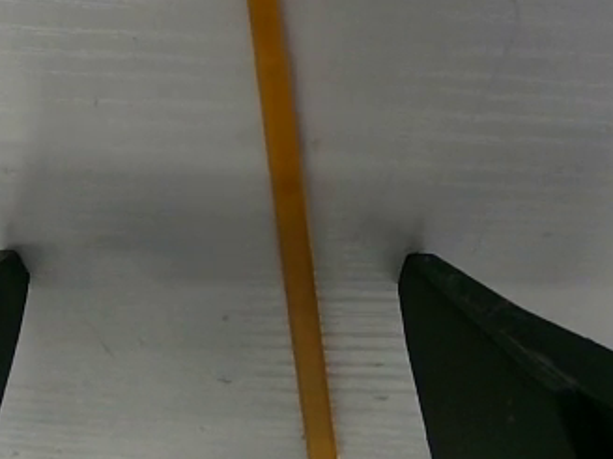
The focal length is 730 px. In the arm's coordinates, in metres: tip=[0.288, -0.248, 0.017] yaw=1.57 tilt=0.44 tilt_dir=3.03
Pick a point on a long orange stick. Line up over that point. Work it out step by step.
Long orange stick: at (281, 135)
Where the gripper would land: (212, 265)
Gap right in the picture ≈ 0.013 m
Gap up in the picture ≈ 0.029 m
Picture right, in the arm's axes = (cos(yaw), sin(yaw)) = (cos(1.57), sin(1.57)) = (0.001, 1.000)
Picture up, in the arm's axes = (-sin(yaw), cos(yaw)) = (-1.000, 0.001)
Move = gap right × picture right + gap up × picture up = 0.013 × (0.001, 1.000) + 0.029 × (-1.000, 0.001) = (-0.029, 0.013) m
Target = tip + move = (0.288, -0.248) + (-0.029, 0.013) = (0.259, -0.235) m
Distance to move = √((-0.029)² + 0.013²) = 0.032 m
Lined up before moving (within 0.02 m)? 0.032 ≥ 0.02, so no
